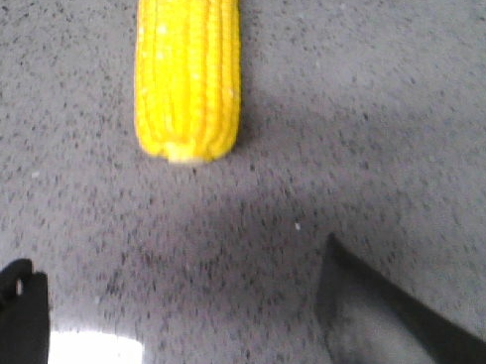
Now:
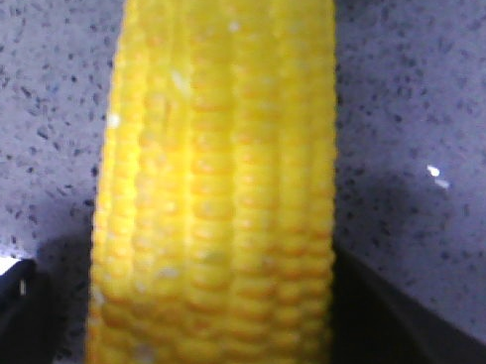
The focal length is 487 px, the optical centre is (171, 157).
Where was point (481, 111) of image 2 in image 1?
out of view
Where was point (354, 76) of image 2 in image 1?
out of view
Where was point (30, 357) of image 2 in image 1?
on the gripper
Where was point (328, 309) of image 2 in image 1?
on the gripper
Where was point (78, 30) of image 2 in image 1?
out of view
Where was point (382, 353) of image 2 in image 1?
on the gripper
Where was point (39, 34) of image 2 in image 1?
out of view
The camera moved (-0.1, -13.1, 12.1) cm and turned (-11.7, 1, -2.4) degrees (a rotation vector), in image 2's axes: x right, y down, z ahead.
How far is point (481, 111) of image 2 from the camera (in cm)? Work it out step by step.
Match in image 1: out of view, so can't triangulate
Depth ≈ 13.6 cm
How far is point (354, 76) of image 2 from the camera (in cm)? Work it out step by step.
Match in image 1: out of view, so can't triangulate
Depth ≈ 13.4 cm
